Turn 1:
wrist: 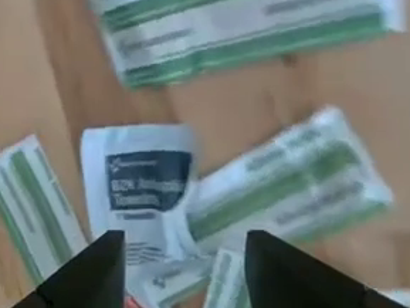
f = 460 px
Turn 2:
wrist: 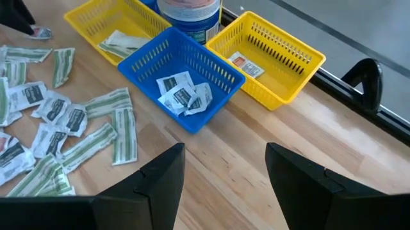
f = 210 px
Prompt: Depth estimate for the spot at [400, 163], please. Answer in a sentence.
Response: In this image, the depth of the spot at [400, 163] is roughly 0.303 meters.

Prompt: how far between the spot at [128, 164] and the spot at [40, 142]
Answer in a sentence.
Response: The spot at [40, 142] lies at a distance from the spot at [128, 164] of about 0.135 meters.

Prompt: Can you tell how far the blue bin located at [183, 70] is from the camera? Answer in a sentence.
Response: The camera's distance to the blue bin located at [183, 70] comes out to 0.362 meters.

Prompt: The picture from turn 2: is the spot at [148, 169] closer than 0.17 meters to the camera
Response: yes

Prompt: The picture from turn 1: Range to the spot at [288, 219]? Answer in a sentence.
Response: Along the camera's viewing axis, the spot at [288, 219] is 0.149 meters out.

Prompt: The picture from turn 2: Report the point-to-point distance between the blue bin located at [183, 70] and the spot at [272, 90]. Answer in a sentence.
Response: Measured point to point, the blue bin located at [183, 70] and the spot at [272, 90] are 0.158 meters apart.

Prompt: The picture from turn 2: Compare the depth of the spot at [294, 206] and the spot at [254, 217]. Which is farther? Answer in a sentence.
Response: Between the spot at [254, 217] and the spot at [294, 206], the one that lies farther from the camera is the spot at [254, 217].

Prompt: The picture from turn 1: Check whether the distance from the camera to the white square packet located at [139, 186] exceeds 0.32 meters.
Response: no

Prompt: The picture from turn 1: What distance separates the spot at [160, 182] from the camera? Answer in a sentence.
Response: The spot at [160, 182] appears at a camera distance of 0.158 meters.

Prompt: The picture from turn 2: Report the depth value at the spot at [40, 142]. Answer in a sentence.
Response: The spot at [40, 142] sits 0.301 meters from the camera.

